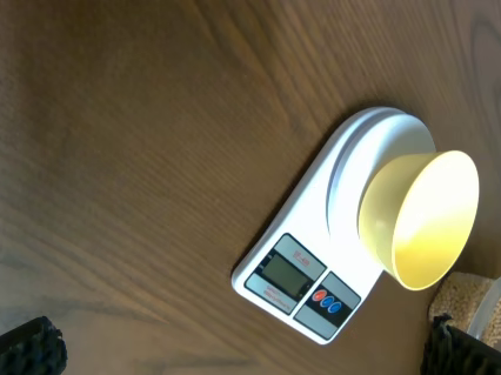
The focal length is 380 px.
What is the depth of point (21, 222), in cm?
21.8
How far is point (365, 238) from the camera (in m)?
0.32
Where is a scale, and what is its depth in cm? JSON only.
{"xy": [308, 272], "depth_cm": 33.3}
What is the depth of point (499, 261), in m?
0.62
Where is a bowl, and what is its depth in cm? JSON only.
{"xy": [423, 239], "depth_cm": 36.3}
